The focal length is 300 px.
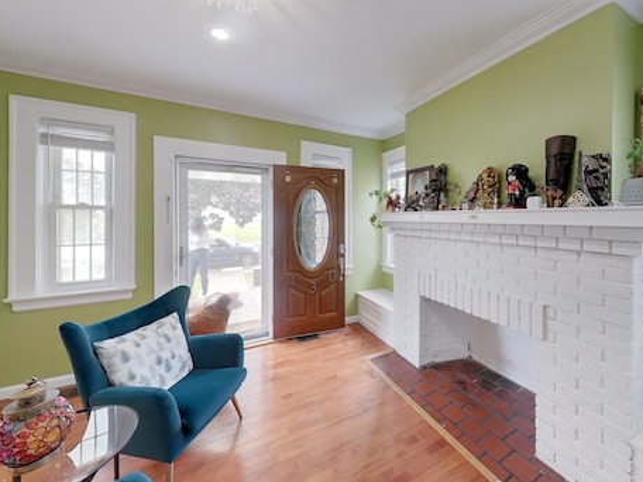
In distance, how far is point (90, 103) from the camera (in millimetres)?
2877

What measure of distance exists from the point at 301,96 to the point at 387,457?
2.98 metres

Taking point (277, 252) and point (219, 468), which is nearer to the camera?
point (219, 468)

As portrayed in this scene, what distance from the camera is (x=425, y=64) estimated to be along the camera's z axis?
2172 mm

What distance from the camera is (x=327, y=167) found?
3.81 metres

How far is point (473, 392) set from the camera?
7.43 feet

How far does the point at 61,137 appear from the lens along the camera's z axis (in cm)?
287

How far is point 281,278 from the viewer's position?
3.61m

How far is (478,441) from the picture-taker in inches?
71.6

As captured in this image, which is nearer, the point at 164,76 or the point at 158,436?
the point at 158,436

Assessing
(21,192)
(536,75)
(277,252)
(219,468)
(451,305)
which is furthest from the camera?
(277,252)

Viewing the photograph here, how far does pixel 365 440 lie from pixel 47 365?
2.65 metres

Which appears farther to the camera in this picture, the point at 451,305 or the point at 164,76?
the point at 164,76

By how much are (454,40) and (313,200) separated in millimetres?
2272

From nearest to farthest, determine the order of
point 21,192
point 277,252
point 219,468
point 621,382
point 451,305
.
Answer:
point 621,382 → point 219,468 → point 451,305 → point 21,192 → point 277,252

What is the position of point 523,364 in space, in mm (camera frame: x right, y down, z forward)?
(1627, 973, 2236)

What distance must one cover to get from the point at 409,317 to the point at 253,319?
1.87 meters

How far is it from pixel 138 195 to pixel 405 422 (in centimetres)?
291

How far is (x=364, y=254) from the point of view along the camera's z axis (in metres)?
4.06

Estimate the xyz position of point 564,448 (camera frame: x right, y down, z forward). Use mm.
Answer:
(1321, 1114, 1510)

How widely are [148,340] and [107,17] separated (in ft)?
6.40

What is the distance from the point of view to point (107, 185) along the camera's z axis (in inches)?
119

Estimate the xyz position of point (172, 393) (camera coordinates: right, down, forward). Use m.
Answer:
(-0.80, 0.86, 1.98)
